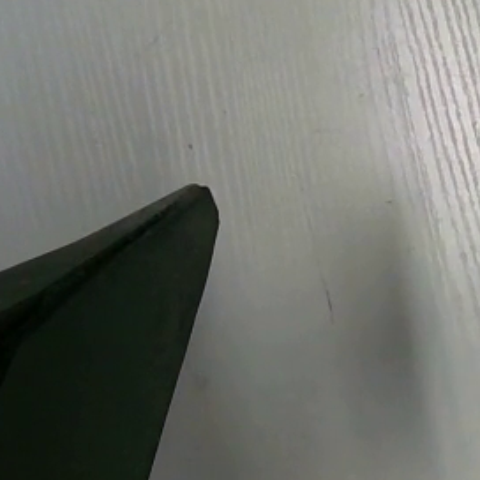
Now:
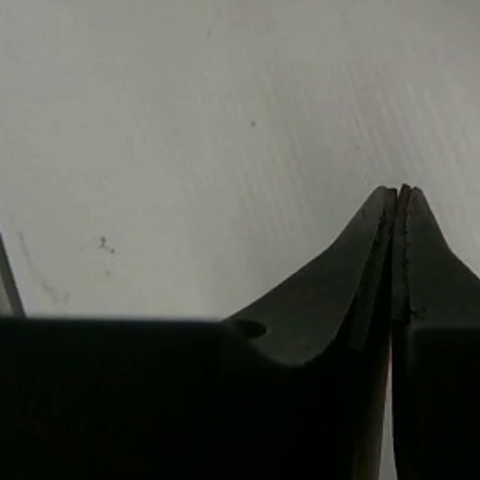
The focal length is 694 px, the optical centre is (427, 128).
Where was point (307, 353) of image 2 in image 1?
on the gripper
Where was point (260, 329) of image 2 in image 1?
on the gripper
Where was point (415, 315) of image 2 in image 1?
on the gripper
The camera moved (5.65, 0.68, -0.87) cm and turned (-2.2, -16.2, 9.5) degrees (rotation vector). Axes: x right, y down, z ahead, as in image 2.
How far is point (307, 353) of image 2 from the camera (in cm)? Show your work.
Same point in image 1: it moves with the camera, so can't triangulate
Estimated depth ≈ 6.6 cm
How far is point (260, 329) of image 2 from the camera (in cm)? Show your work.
Same point in image 1: it moves with the camera, so can't triangulate
Estimated depth ≈ 7.6 cm
